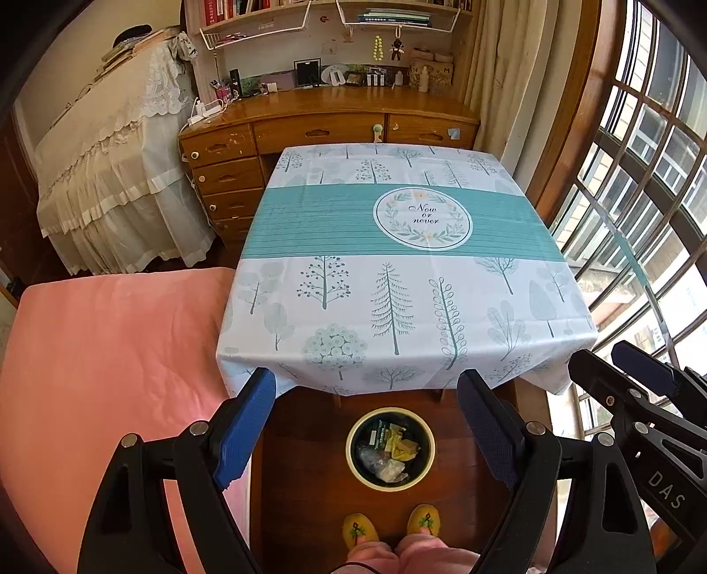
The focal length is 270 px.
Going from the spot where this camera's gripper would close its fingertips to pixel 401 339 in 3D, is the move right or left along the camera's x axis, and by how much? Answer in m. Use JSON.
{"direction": "right", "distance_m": 0.051}

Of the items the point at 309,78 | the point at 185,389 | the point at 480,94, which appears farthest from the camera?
the point at 309,78

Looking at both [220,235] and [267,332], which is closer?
[267,332]

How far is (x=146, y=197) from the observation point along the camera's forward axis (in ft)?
2.86

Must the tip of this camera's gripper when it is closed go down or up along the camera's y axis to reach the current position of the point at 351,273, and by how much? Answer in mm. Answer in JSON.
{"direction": "up", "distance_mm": 84}

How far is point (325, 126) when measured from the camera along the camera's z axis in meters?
0.81

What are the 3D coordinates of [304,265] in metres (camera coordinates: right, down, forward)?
(-0.100, -0.064, 0.447)

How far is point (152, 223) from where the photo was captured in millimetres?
1012

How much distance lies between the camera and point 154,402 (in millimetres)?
423

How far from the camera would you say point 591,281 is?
3.891ft

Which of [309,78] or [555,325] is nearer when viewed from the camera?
[555,325]

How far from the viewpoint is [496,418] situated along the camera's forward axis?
0.252ft

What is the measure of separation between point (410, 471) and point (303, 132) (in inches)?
45.80

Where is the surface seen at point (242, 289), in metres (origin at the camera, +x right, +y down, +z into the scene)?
(-0.202, -0.023, 0.421)

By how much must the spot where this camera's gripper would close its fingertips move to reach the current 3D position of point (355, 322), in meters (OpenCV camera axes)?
(-0.012, -0.008, 0.257)

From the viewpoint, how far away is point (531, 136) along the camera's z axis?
65.9 centimetres

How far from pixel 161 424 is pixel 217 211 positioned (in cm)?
103.9

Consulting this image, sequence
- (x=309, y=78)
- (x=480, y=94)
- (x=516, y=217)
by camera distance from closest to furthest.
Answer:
1. (x=516, y=217)
2. (x=480, y=94)
3. (x=309, y=78)

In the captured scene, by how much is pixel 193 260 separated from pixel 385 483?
133.6 centimetres

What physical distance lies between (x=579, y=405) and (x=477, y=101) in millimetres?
1093

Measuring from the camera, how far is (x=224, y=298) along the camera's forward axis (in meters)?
0.55

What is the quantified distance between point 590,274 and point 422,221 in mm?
1383

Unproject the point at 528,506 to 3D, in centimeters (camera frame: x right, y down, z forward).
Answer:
(4.0, 4.9, 4.3)

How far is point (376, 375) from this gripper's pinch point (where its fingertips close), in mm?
286

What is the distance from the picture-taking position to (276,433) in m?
0.85

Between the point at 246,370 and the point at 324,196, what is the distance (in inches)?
15.31

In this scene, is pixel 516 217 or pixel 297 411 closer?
pixel 516 217
